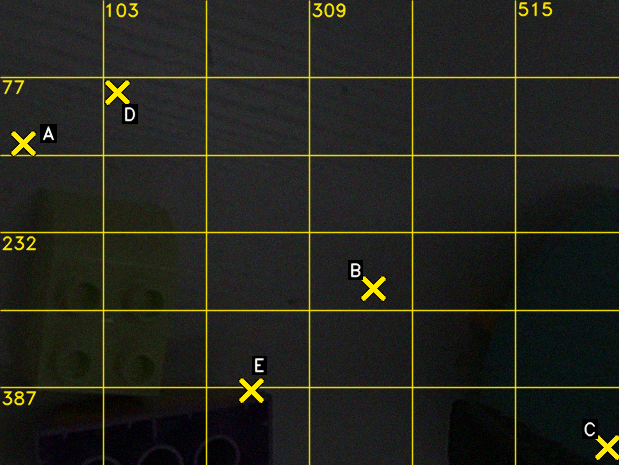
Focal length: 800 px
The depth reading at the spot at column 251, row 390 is 8.3 inches.
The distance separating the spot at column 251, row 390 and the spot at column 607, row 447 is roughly 3.7 inches.
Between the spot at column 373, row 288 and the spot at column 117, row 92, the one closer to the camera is the spot at column 117, row 92.
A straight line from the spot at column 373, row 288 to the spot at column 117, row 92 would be 3.9 inches long.
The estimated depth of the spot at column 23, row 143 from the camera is 7.6 inches.
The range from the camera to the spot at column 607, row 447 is 8.1 inches.
